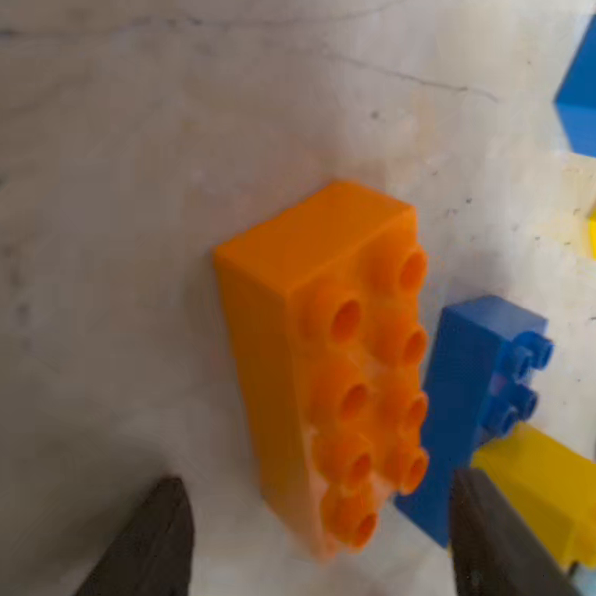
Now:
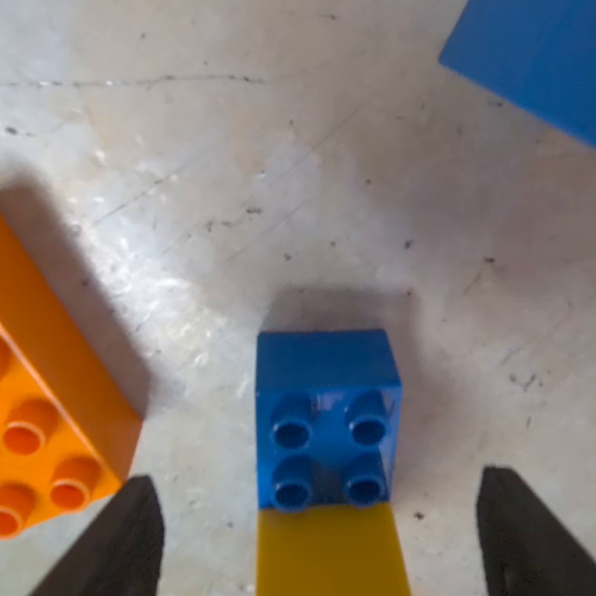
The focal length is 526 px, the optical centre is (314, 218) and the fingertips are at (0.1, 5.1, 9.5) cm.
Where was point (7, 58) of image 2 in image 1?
[394, 49]
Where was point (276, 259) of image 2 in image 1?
[468, 239]
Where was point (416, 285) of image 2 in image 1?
[512, 256]
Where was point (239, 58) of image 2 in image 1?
[495, 82]
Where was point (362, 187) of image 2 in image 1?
[510, 185]
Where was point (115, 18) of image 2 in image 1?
[455, 36]
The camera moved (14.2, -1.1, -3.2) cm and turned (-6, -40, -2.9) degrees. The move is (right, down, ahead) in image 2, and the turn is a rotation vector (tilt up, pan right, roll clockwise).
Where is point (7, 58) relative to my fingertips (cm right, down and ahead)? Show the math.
In image 1: (394, 49)
Lens distortion: small
Corrected for the turn = (394, 49) rotated by (6, 40, 2.9) degrees = (954, -106)
Disparity in x = 954 - 7 = 947 px
Pixels from centre = 954 - 314 = 640 px
Depth = (focal length × move right - pixels from centre × move ahead) / disparity = (526 × 14.2 - 640 × (-3.2)) / 947 = (7469.2 - (-2048)) / 947 = 9517.2 / 947 = 10.0 cm
Right of the camera ≈ -5.8 cm
Down from the camera ≈ -2.9 cm
Offset = (right, down, depth) - fingertips = (-5.8, -2.9, 10.0) - (0.1, 5.1, 9.5) = (-5.9, -8.0, 0.5) cm
Between the fingers? no
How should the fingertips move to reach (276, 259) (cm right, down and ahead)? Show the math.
In image 1: (468, 239)
Lens distortion: small
Corrected for the turn = (468, 239) rotated by (6, 40, 2.9) degrees = (1103, 204)
Disparity in x = 1103 - 276 = 827 px
Pixels from centre = 1103 - 314 = 789 px
Depth = (focal length × move right - pixels from centre × move ahead) / disparity = (526 × 14.2 - 789 × (-3.2)) / 827 = (7469.2 - (-2524.8)) / 827 = 9994 / 827 = 12.1 cm
Right of the camera = (x - centre x) × depth / focal length = (276 - 314) × 12.1 / 526 = -0.9 cm
Down from the camera = (y - centre y) × depth / focal length = (259 - 218) × 12.1 / 526 = 0.9 cm
Offset = (right, down, depth) - fingertips = (-0.9, 0.9, 12.1) - (0.1, 5.1, 9.5) = (-1.0, -4.2, 2.6) cm
Between the fingers? no
